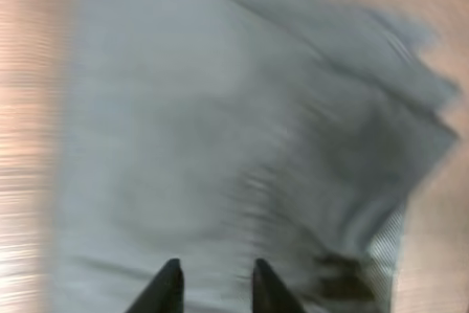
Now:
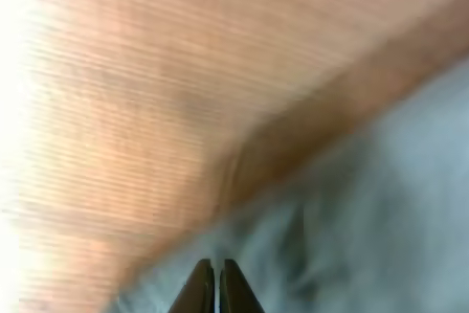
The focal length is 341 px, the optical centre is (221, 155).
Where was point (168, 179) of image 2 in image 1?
out of view
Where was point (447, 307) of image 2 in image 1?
[267, 107]
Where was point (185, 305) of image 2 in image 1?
on the gripper
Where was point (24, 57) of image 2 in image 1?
out of view
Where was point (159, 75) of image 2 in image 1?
out of view
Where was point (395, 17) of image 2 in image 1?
out of view
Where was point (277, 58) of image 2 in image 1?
out of view
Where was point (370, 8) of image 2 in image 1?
out of view
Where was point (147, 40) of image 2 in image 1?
out of view
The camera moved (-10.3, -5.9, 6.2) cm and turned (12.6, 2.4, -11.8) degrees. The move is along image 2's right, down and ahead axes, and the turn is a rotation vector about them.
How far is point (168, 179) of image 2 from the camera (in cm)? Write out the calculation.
Match in image 1: out of view, so can't triangulate
Estimated depth ~ 13.3 cm
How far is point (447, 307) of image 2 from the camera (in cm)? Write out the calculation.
Match in image 1: (267, 107)
Lens distortion: small
Without the rotation = (267, 107) rotated by (-12.6, -2.4, 11.8) degrees = (253, 191)
Disparity in x = 253 - 447 = -194 px
Pixels from centre = 253 - 221 = 32 px
Depth = (focal length * move right - pixels from centre * move ahead) / disparity = (341 * (-10.3) - 32 * 6.2) / (-194) = (-3512.3 - 198.4) / (-194) = -3710.7 / (-194) = 19.1 cm
